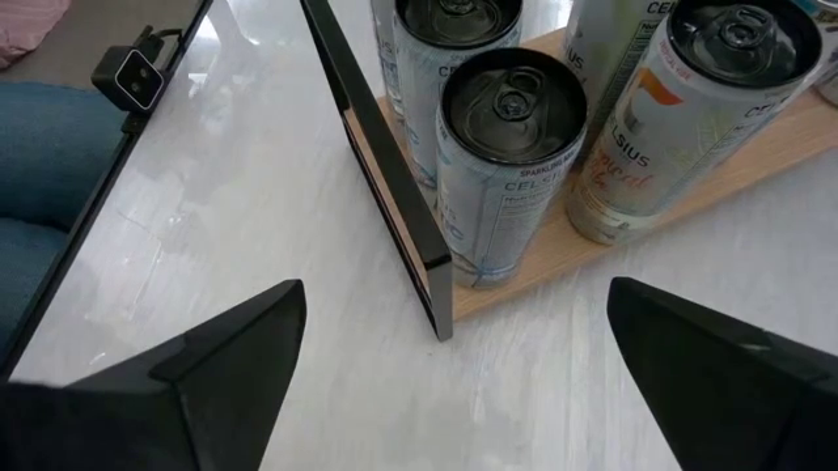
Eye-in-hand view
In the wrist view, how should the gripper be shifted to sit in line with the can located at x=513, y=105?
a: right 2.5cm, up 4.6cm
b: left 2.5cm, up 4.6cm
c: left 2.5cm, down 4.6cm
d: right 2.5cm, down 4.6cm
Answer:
a: right 2.5cm, up 4.6cm
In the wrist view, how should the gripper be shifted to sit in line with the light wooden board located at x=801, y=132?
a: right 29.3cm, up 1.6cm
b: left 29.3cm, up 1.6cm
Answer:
a: right 29.3cm, up 1.6cm
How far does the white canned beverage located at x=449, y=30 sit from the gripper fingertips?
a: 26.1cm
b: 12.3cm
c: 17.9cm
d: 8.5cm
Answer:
b: 12.3cm
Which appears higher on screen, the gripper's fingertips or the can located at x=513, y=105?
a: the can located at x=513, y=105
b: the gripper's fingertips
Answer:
a: the can located at x=513, y=105
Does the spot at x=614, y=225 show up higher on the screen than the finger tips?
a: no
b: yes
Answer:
b: yes
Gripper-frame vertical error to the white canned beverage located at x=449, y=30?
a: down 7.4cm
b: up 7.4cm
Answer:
b: up 7.4cm
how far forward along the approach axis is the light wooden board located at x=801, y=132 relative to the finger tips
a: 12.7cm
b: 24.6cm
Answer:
b: 24.6cm
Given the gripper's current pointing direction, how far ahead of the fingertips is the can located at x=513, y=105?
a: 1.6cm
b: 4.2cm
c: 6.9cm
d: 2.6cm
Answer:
c: 6.9cm
